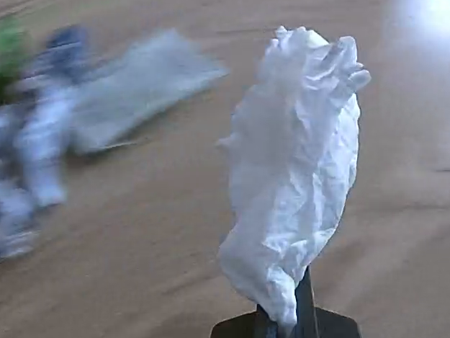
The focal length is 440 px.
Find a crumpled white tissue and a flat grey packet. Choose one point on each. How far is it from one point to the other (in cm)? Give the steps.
Crumpled white tissue: at (295, 166), depth ~ 11.9 cm
Flat grey packet: at (140, 87), depth ~ 26.6 cm
Offset across the image ~ 10.5 cm
Depth offset = 26.6 - 11.9 = 14.7 cm
Straight-line distance = sqrt(offset across the image**2 + depth offset**2) = sqrt(10.5**2 + 14.7**2) = 18.1 cm
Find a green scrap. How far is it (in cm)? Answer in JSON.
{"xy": [3, 51], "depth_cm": 25.3}
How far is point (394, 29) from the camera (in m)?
0.365
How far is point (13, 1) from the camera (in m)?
0.340
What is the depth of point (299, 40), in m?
0.129
